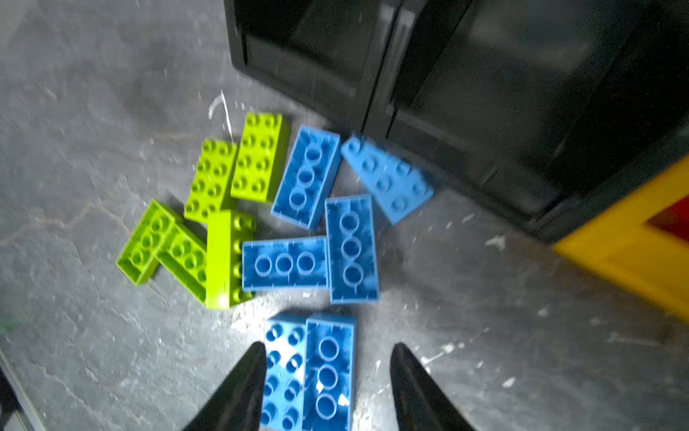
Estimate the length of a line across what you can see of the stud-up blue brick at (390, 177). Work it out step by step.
Physical size ≈ 5.6 cm
Endpoints: (364, 141), (414, 210)
Size in pixels = √((414 - 364)² + (210 - 141)²) = 85 px
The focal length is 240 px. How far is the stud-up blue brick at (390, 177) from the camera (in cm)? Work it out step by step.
Depth = focal length × physical size / size in pixels = 240 × 5.6 / 85 = 15.8 cm
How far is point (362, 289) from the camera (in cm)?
15.9
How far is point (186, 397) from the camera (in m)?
0.196
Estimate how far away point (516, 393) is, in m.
0.147
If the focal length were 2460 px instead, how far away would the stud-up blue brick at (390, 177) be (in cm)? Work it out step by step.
Depth = focal length × physical size / size in pixels = 2460 × 5.6 / 85 = 162.1 cm
